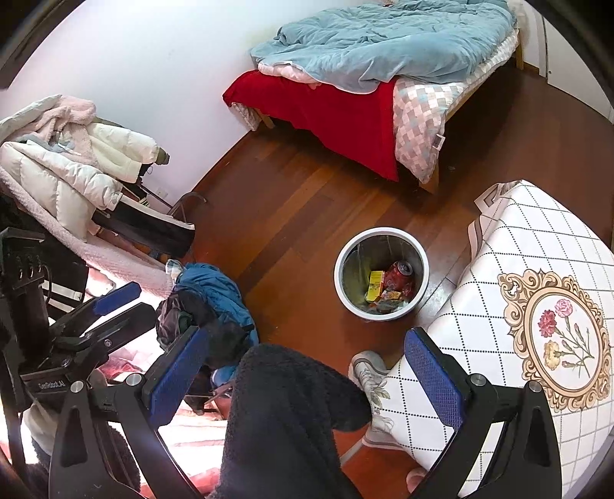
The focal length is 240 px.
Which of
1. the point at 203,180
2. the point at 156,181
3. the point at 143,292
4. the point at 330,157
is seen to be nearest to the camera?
the point at 143,292

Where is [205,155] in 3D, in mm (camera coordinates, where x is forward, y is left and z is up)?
(1623, 789, 835)

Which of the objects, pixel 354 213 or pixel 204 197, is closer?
pixel 354 213

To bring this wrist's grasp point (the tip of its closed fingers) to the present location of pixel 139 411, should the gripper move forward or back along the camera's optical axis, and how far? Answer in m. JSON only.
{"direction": "back", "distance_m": 0.078}

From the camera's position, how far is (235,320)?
0.860 meters

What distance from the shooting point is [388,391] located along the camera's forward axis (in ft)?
1.046

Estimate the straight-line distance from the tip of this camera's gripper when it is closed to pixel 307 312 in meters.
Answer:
0.817

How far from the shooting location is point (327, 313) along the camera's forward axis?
891 millimetres

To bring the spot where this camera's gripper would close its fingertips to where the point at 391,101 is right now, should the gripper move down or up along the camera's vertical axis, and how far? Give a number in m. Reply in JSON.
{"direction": "up", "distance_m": 0.540}

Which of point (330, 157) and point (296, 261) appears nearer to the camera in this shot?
point (296, 261)

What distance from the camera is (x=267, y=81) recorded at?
3.363 feet

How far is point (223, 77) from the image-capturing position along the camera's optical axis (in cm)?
128.5

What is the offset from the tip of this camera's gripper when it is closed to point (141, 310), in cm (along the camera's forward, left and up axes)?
(-1.2, 10.1, 0.6)

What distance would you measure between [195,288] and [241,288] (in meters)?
0.280

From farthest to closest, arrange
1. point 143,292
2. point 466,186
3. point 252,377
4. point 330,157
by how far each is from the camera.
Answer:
point 330,157, point 466,186, point 143,292, point 252,377

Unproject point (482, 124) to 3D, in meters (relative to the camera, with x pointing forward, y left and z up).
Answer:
(0.871, -0.985, 0.756)

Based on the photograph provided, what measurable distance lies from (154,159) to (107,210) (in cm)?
44.1

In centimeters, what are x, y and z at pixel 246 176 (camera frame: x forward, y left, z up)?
(152.0, 40.2, 57.9)

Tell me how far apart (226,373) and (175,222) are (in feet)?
2.227

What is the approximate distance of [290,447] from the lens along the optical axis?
28.9cm

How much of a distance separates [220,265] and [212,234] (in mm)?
275

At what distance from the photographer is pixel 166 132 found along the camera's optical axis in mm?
1300

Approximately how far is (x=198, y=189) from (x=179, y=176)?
0.649ft

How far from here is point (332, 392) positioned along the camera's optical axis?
44.3 cm

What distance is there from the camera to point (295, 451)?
0.285m

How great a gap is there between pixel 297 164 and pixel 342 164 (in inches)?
11.51
